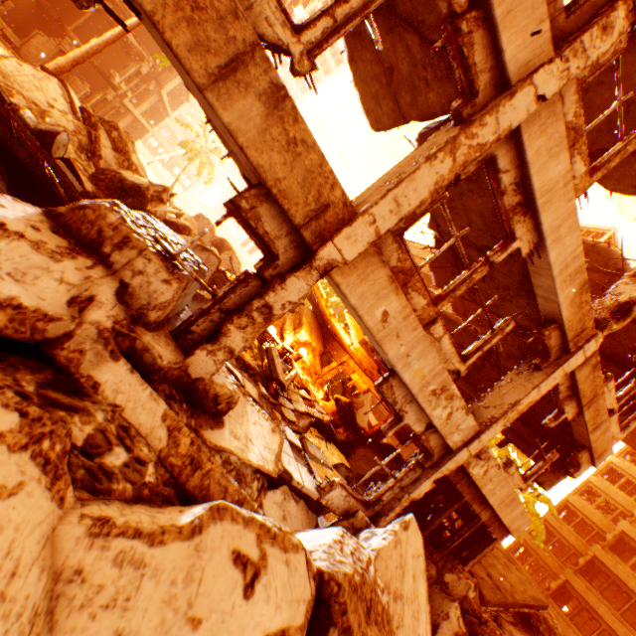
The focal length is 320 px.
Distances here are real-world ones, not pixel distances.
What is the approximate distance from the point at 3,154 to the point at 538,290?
29.7 feet

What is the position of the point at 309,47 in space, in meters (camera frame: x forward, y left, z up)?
(2.99, 0.08, 2.55)

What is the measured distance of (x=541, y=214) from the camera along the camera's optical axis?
4.62 metres

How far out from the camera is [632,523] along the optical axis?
25.7 meters

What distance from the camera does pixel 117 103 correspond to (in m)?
24.4

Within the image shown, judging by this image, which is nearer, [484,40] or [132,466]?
[132,466]

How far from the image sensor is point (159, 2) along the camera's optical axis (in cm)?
246

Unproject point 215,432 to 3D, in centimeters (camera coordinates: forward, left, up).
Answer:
(395, 128, -142)

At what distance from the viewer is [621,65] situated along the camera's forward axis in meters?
5.36

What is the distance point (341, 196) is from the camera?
3520 mm

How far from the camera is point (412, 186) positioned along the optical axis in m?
3.69

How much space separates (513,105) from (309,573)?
212 inches

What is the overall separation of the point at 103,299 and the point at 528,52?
5.25 m

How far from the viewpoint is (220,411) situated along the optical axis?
13.5ft

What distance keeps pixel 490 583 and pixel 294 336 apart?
1208 centimetres

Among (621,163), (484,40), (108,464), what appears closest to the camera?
(108,464)

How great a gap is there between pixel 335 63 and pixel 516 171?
8215 centimetres

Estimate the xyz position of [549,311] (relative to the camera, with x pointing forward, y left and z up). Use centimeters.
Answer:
(589, -428, 12)

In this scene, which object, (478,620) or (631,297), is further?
(478,620)

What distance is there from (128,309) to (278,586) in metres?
2.77

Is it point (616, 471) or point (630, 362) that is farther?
point (616, 471)

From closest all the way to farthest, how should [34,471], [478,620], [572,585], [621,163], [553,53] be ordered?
[34,471] → [553,53] → [621,163] → [478,620] → [572,585]

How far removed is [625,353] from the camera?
31.3 feet
